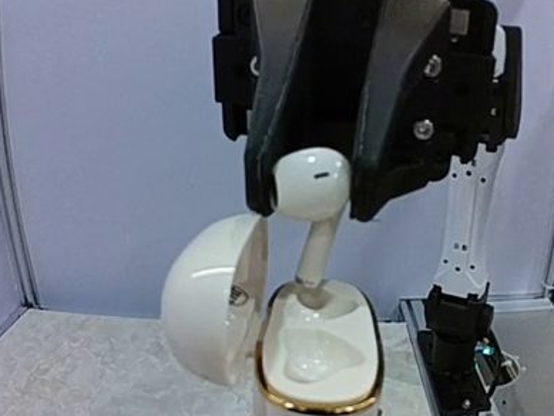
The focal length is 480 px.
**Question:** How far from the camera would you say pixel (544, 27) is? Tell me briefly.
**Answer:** The camera is 26.7 in from pixel (544, 27).

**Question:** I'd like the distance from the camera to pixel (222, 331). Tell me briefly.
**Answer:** Around 2.9 in.

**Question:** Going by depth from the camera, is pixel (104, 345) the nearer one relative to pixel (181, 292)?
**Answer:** No

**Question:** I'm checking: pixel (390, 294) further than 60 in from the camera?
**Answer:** No

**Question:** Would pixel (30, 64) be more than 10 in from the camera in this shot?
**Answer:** Yes

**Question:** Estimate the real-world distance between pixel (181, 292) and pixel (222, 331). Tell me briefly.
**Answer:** Straight line: 0.4 in.

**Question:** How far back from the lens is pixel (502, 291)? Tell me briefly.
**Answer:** 32.7 in.

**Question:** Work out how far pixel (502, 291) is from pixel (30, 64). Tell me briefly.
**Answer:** roughly 37.7 in

